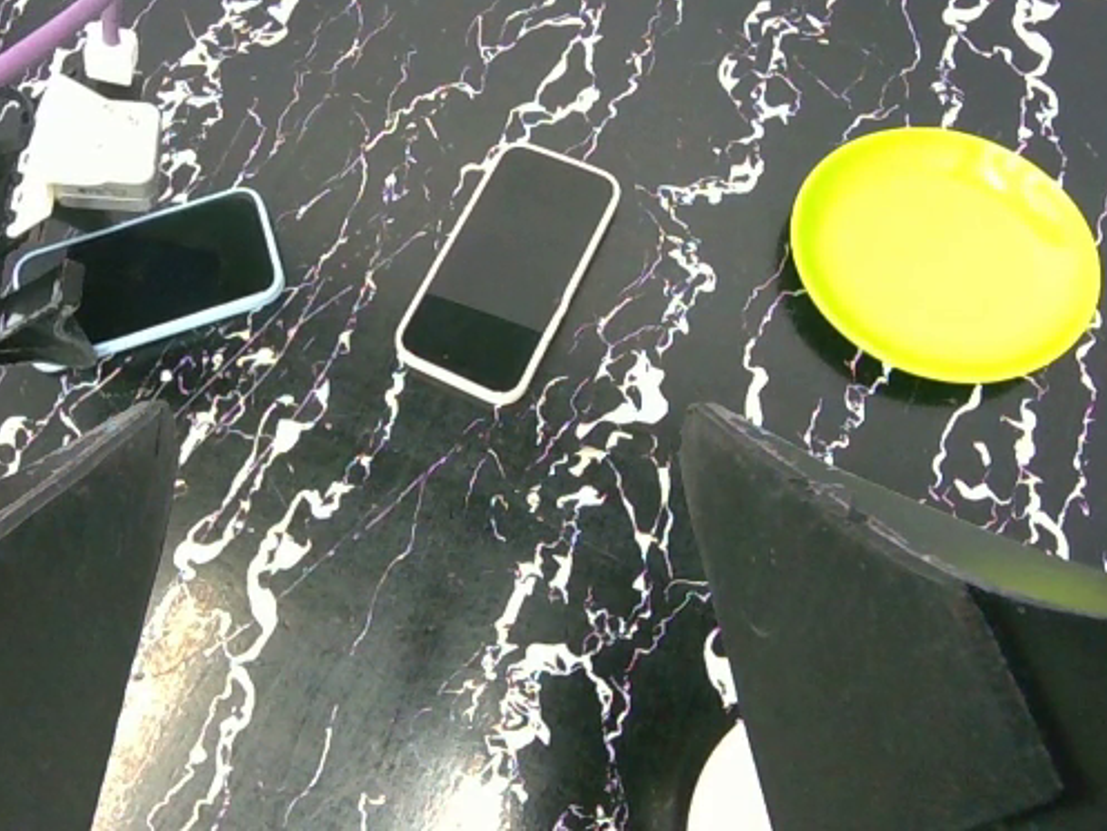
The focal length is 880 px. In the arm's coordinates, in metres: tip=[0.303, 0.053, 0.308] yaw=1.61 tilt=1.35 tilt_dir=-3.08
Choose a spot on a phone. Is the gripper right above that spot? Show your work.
Phone: pixel (484, 317)
Spot straight below the gripper: (488, 638)
Gap right in the picture: about 0.003 m
Gap up in the picture: about 0.162 m
Picture right, in the arm's axes = (cos(yaw), sin(yaw)) = (cos(1.61), sin(1.61)) = (-0.039, 0.999)
Picture up, in the arm's axes = (-sin(yaw), cos(yaw)) = (-0.999, -0.039)
Move = gap right * picture right + gap up * picture up = 0.003 * (-0.039, 0.999) + 0.162 * (-0.999, -0.039) = (-0.162, -0.003) m
Goal = tip + move = (0.303, 0.053) + (-0.162, -0.003) = (0.141, 0.050) m
Length of the move = sqrt((-0.162)^2 + (-0.003)^2) = 0.162 m
Lined up (within 0.02 m)? 0.162 >= 0.02, so no
